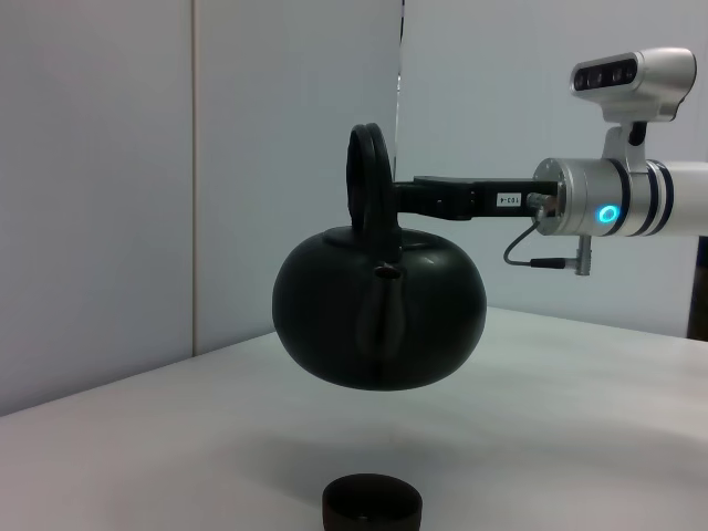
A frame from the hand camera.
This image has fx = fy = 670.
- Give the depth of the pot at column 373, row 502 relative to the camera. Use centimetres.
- about 34.7 centimetres
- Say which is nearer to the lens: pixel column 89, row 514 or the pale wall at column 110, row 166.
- pixel column 89, row 514
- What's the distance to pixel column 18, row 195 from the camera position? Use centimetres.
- about 49.7 centimetres
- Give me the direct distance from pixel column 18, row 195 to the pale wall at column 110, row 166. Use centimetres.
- about 8.1 centimetres
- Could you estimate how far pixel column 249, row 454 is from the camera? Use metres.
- about 0.457 metres
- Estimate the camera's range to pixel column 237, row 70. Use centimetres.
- about 66.5 centimetres
